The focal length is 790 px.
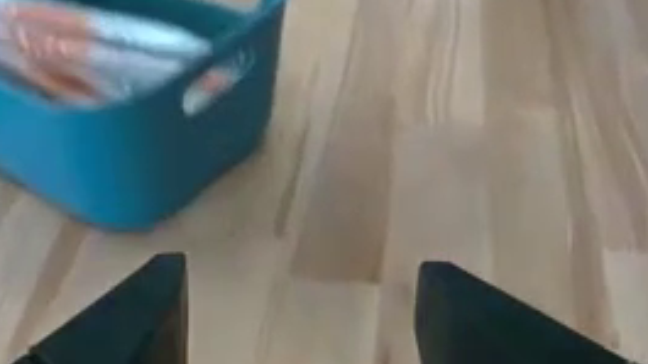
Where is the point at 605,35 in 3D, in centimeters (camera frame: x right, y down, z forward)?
(16.1, -8.5, 47.7)

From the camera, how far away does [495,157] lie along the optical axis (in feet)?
1.287

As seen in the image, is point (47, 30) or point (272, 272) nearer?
point (272, 272)

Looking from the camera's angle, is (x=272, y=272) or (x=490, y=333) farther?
(x=272, y=272)

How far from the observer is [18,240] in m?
0.352

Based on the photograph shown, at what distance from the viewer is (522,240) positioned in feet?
1.142

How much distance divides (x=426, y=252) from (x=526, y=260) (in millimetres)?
41

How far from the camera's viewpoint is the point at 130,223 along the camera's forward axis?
0.347 meters

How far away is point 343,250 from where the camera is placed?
34.4 centimetres

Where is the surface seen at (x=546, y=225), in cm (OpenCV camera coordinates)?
(9.5, 1.9, 35.5)

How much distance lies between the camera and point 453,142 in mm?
402

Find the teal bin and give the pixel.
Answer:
(101, 91)

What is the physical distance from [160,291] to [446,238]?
0.268m

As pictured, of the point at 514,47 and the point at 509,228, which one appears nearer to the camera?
the point at 509,228

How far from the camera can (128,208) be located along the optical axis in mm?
340

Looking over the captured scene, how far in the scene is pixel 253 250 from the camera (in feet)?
1.131

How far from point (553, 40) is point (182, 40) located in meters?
0.220

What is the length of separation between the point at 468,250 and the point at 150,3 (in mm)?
222
